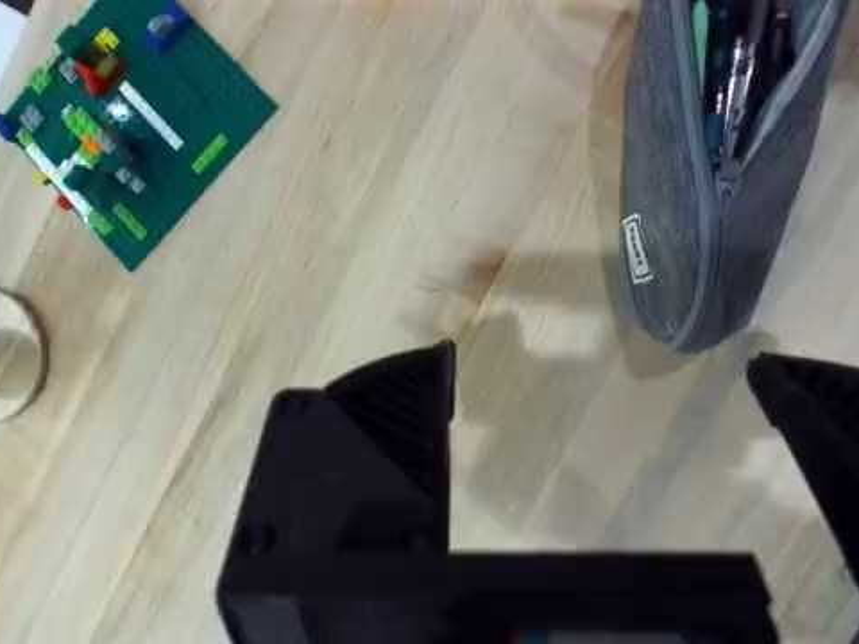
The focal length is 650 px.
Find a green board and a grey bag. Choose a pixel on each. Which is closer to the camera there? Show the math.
Green board: pixel (136, 185), depth ≈ 44.0 cm
Grey bag: pixel (702, 231), depth ≈ 30.8 cm
Depths: 30.8 < 44.0
Closer to the camera: grey bag
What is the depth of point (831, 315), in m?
0.383
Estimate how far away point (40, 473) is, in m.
0.492
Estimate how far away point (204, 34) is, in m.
0.460
